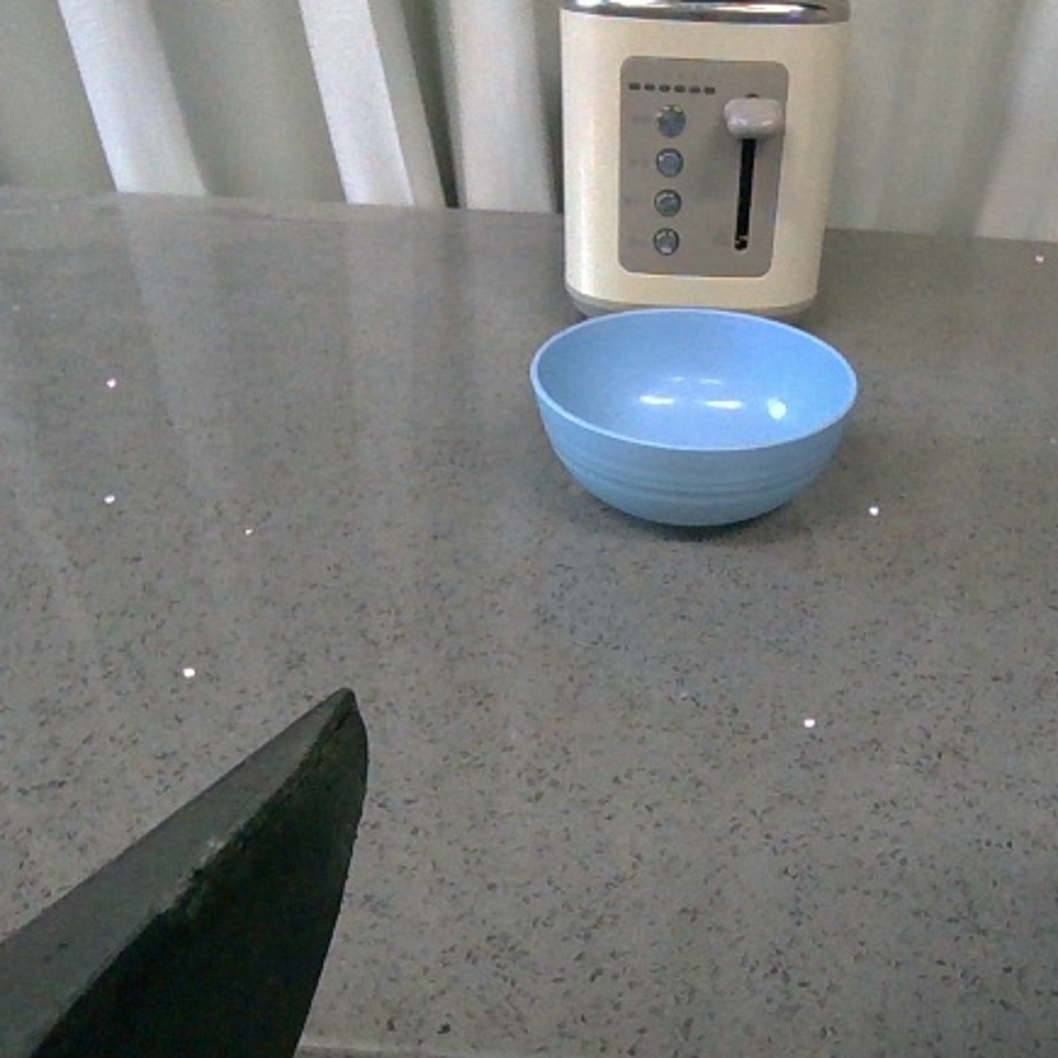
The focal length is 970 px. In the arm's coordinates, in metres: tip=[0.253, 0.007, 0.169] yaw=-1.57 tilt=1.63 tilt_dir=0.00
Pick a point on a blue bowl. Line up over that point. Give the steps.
Blue bowl: pixel (696, 417)
Going straight down, the gripper lands: below the image
Offset right in the image ≈ 0.007 m
Offset up in the image ≈ 0.363 m
Image right, in the arm's axes = (cos(yaw), sin(yaw)) = (cos(-1.57), sin(-1.57)) = (0.001, -1.000)
Image up, in the arm's axes = (-sin(yaw), cos(yaw)) = (1.000, 0.001)
Move = offset right × image right + offset up × image up = 0.007 × (0.001, -1.000) + 0.363 × (1.000, 0.001) = (0.363, -0.007) m
Goal = tip + move = (0.253, 0.007) + (0.363, -0.007) = (0.616, 0.000) m
Distance to move = √(0.363² + (-0.007)²) = 0.363 m
Lined up before the move (within 0.02 m)? 0.363 ≥ 0.02, so no
